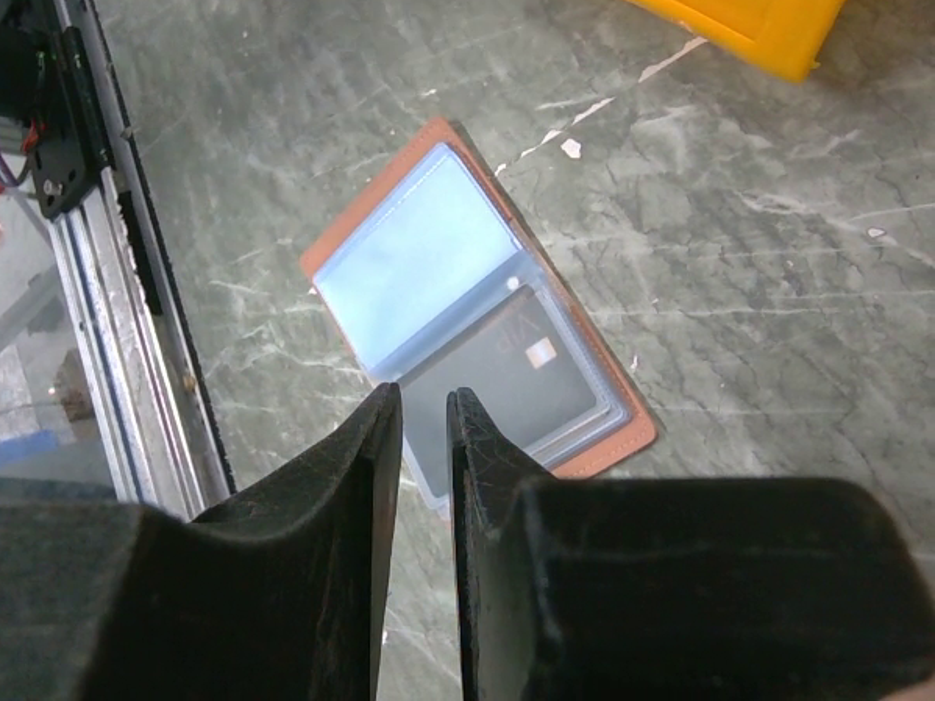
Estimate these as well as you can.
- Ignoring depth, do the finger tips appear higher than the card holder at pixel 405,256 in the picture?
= no
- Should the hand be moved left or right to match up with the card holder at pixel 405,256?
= left
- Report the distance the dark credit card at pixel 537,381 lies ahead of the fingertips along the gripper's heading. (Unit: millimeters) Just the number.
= 51
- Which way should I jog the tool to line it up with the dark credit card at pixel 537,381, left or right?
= right
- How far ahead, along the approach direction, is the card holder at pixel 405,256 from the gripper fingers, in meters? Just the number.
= 0.11
